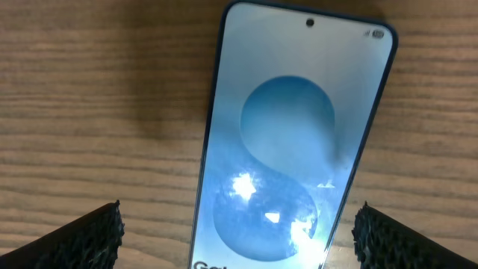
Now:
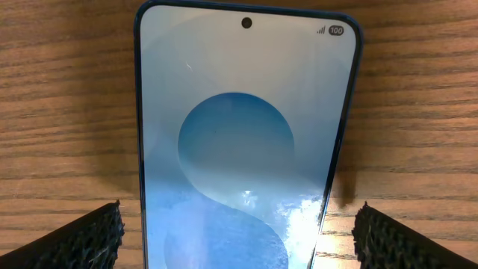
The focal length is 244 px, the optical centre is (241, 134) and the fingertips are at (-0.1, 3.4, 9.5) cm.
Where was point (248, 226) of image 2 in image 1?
[289, 189]
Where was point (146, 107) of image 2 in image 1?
[220, 82]
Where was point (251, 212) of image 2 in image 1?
[292, 177]
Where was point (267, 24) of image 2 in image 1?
[325, 25]
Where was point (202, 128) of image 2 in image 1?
[263, 103]
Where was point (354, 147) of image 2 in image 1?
[380, 130]
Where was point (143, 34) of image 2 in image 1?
[227, 24]
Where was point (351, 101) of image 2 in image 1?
[382, 93]
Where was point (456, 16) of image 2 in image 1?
[470, 31]
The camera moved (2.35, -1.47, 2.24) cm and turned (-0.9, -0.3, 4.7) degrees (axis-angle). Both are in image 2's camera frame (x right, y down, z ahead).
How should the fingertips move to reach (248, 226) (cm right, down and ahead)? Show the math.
Match in image 1: (289, 189)
Lens distortion: small
With the camera's turn undone = (289, 189) rotated by (0.9, 0.3, -4.7) degrees = (294, 181)
Parallax in x = 294 - 248 = 46 px
Pixels from centre = 294 - 241 = 53 px
Depth = (focal length · move right - pixels from centre · move ahead) / parallax = (244 · 2.35 - 53 · 2.24) / 46 = (573.4 - 118.72) / 46 = 454.68 / 46 = 9.9 cm
Right of the camera = (x - centre x) · depth / focal length = (248 - 241) · 9.9 / 244 = 0.3 cm
Down from the camera = (y - centre y) · depth / focal length = (226 - 134) · 9.9 / 244 = 3.7 cm
From the fingertips = (right, down, depth) - fingertips = (0.3, 3.7, 9.9) - (-0.1, 3.4, 9.5) = (0.4, 0.3, 0.4) cm
Would the fingertips close on that exact spot? yes
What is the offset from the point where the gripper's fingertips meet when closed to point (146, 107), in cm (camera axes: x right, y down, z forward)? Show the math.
Match in image 1: (220, 82)
Lens distortion: small
With the camera's turn undone = (220, 82) rotated by (0.9, 0.3, -4.7) degrees = (217, 80)
Parallax in x = 217 - 146 = 71 px
Pixels from centre = 217 - 241 = -24 px
Depth = (focal length · move right - pixels from centre · move ahead) / parallax = (244 · 2.35 - (-24) · 2.24) / 71 = (573.4 - (-53.76)) / 71 = 627.16 / 71 = 8.8 cm
Right of the camera = (x - centre x) · depth / focal length = (146 - 241) · 8.8 / 244 = -3.4 cm
Down from the camera = (y - centre y) · depth / focal length = (107 - 134) · 8.8 / 244 = -1.0 cm
From the fingertips = (right, down, depth) - fingertips = (-3.4, -1.0, 8.8) - (-0.1, 3.4, 9.5) = (-3.3, -4.4, -0.7) cm
Would the fingertips close on that exact spot? no
